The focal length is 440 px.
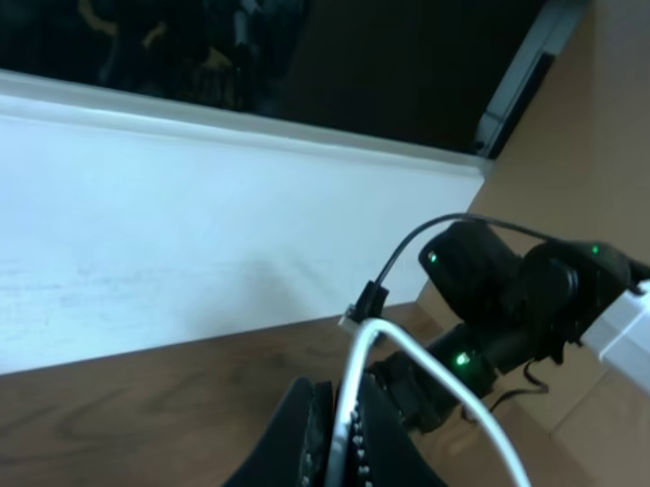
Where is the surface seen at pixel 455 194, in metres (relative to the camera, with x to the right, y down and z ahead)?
(0.280, -0.106, 0.936)

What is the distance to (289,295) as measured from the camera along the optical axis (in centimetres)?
81.6

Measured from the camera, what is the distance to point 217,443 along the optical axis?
601 millimetres

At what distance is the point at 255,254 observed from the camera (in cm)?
70.7

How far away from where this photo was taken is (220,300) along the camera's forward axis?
0.722 metres

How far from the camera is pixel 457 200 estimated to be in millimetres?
955

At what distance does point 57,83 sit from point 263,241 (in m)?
0.341

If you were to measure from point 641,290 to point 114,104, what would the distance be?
1.681 feet

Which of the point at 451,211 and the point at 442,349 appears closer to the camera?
the point at 442,349

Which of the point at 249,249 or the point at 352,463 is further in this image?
the point at 249,249

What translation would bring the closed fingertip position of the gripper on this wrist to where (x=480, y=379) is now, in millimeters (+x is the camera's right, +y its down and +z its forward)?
(121, 74, 249)

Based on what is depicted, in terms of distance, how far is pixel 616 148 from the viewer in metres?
0.759

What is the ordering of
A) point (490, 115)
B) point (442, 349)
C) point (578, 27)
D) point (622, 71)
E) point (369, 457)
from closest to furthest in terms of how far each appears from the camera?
point (369, 457)
point (442, 349)
point (622, 71)
point (578, 27)
point (490, 115)

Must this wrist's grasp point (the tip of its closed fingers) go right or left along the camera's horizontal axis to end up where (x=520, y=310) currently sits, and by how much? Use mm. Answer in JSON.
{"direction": "right", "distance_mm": 145}

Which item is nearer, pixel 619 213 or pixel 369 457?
pixel 369 457

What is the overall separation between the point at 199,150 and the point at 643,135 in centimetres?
72.5

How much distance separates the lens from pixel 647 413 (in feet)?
2.450

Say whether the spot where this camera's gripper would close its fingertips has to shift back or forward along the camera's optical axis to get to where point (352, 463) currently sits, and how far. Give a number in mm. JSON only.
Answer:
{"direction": "back", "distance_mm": 23}

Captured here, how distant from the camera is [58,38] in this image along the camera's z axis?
1.501ft

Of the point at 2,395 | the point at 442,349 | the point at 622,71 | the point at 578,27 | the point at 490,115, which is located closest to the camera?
the point at 442,349

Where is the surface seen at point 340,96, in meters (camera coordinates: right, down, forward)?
(0.025, -0.234, 0.700)

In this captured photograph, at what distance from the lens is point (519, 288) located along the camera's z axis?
1.057 feet

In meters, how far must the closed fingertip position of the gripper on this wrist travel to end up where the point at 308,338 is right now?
0.771

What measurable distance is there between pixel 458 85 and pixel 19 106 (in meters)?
0.710

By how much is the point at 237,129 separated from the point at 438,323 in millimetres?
718

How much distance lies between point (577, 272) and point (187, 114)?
0.452 meters

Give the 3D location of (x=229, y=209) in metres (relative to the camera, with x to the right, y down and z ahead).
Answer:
(-0.134, -0.049, 0.623)
